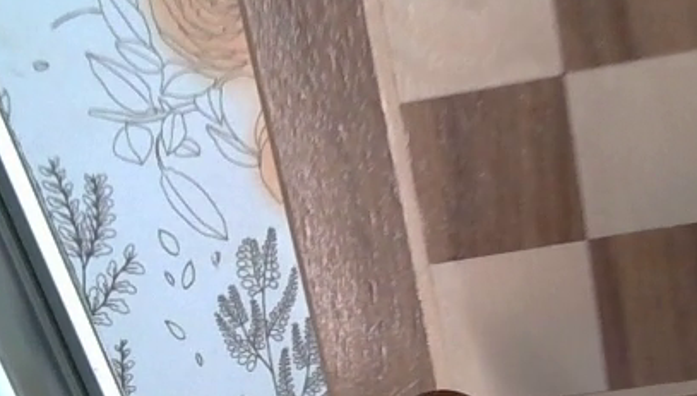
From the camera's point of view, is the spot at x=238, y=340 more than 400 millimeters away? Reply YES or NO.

NO.

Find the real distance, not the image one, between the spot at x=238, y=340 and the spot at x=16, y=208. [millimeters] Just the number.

60

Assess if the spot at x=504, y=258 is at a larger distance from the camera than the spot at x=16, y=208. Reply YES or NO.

NO.

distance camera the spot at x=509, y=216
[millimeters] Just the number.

135

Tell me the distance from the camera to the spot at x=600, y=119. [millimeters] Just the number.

128

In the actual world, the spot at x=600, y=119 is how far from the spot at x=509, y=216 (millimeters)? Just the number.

24

